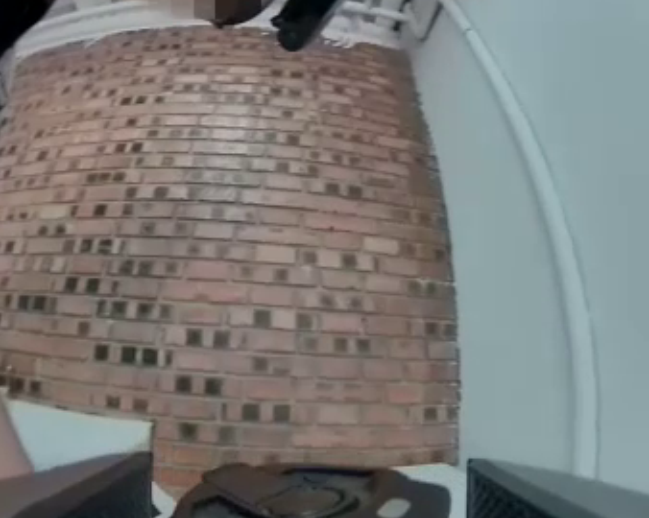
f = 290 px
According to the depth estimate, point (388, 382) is 70.1 cm from the camera.
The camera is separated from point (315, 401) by 65.1 cm.
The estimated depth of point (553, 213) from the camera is 50.4 cm.
